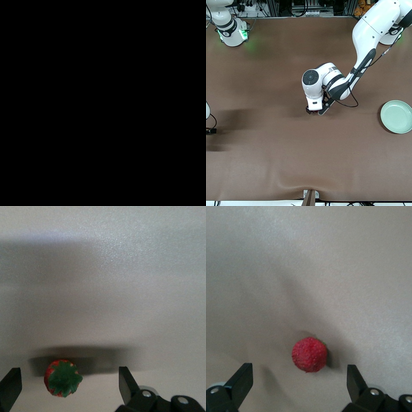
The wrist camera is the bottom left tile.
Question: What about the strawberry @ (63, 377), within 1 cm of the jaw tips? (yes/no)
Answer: no

